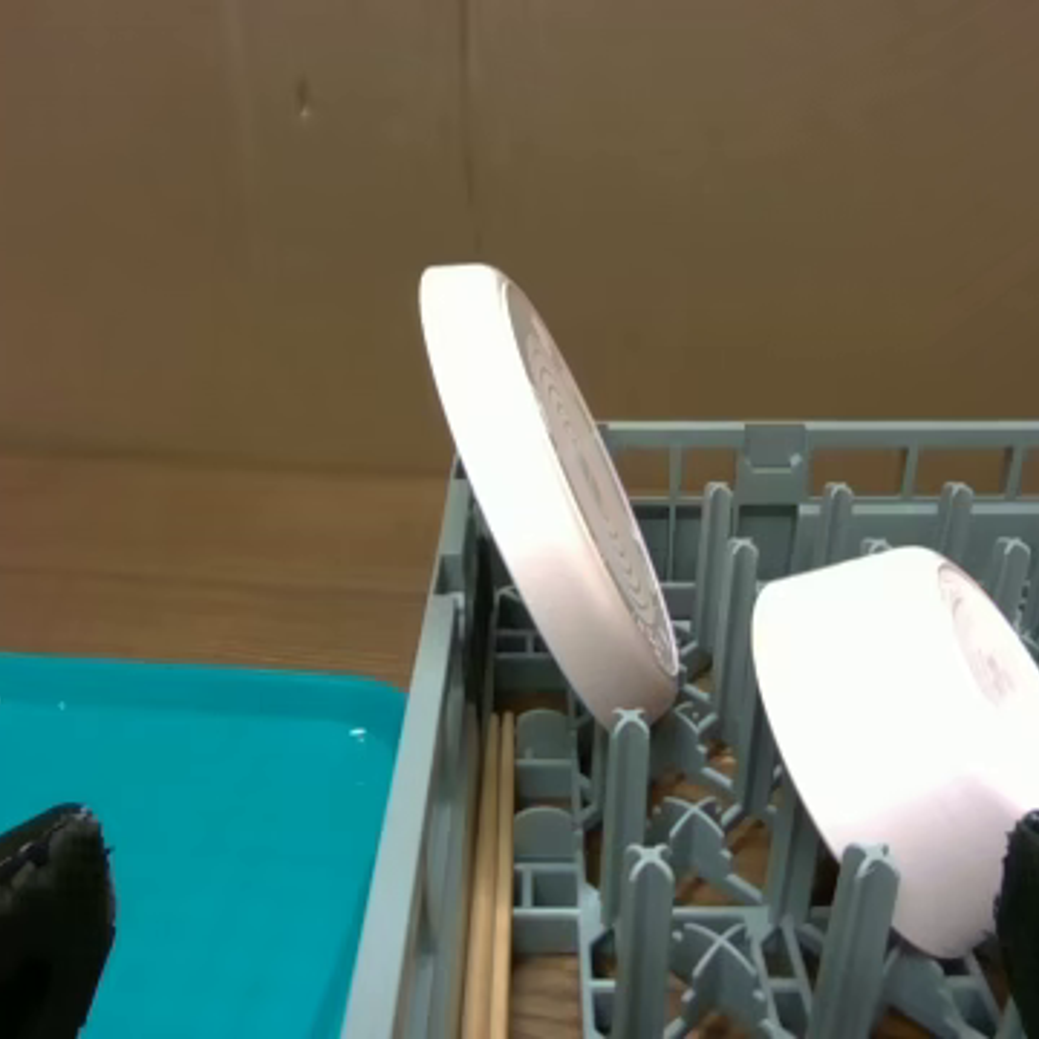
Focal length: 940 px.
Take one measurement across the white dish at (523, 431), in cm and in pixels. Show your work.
Real size ≈ 15.3 cm
Edge pixels: (452, 266), (644, 714)
Apparent size = √((644 − 452)² + (714 − 266)²) = 487 px
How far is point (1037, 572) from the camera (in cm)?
45.6
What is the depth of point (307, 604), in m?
0.496
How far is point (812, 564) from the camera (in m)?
0.466
